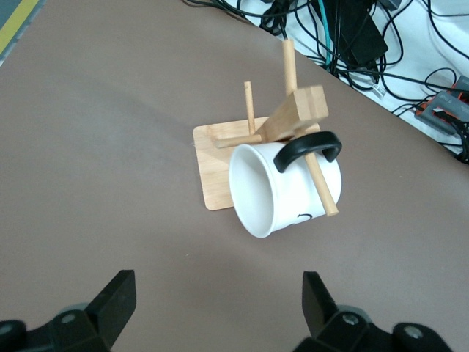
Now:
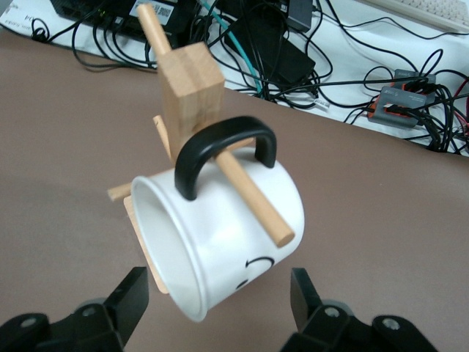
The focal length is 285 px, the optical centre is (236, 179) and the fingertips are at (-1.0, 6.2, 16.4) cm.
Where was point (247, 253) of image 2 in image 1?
[301, 209]
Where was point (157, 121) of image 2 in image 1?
[247, 86]
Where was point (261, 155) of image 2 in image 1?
[327, 153]
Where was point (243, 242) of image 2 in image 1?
[301, 203]
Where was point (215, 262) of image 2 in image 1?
[284, 209]
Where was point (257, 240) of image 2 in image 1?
[308, 204]
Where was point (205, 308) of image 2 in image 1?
[270, 230]
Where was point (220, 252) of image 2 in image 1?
[288, 205]
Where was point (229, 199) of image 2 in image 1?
[301, 177]
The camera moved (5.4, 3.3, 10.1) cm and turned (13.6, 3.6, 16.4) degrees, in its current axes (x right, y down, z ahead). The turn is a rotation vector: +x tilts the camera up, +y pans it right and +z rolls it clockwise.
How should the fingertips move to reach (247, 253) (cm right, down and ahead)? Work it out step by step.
Match in image 1: (301, 209)
Lens distortion: small
Without the rotation = (301, 209) rotated by (-13.6, -3.6, -16.4) degrees = (301, 260)
Shift in x = 301 - 247 = 54 px
Pixels from centre = 301 - 236 = 65 px
Depth = (focal length * move right - pixels from centre * move ahead) / shift = (285 * 5.4 - 65 * 10.1) / 54 = (1539 - 656.5) / 54 = 882.5 / 54 = 16.3 cm
Right of the camera = (x - centre x) * depth / focal length = (247 - 236) * 16.3 / 285 = 0.6 cm
Down from the camera = (y - centre y) * depth / focal length = (253 - 179) * 16.3 / 285 = 4.2 cm
Offset = (right, down, depth) - fingertips = (0.6, 4.2, 16.3) - (-1.0, 6.2, 16.4) = (1.6, -2.0, -0.1) cm
Would closing now pinch that exact spot? no
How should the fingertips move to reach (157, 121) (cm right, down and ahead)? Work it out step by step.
Match in image 1: (247, 86)
Lens distortion: small
Without the rotation = (247, 86) rotated by (-13.6, -3.6, -16.4) degrees = (213, 159)
Shift in x = 213 - 157 = 56 px
Pixels from centre = 213 - 236 = -23 px
Depth = (focal length * move right - pixels from centre * move ahead) / shift = (285 * 5.4 - (-23) * 10.1) / 56 = (1539 - (-232.3)) / 56 = 1771.3 / 56 = 31.6 cm
Right of the camera = (x - centre x) * depth / focal length = (157 - 236) * 31.6 / 285 = -8.8 cm
Down from the camera = (y - centre y) * depth / focal length = (121 - 179) * 31.6 / 285 = -6.4 cm
Offset = (right, down, depth) - fingertips = (-8.8, -6.4, 31.6) - (-1.0, 6.2, 16.4) = (-7.8, -12.6, 15.2) cm
Would closing now pinch that exact spot? no
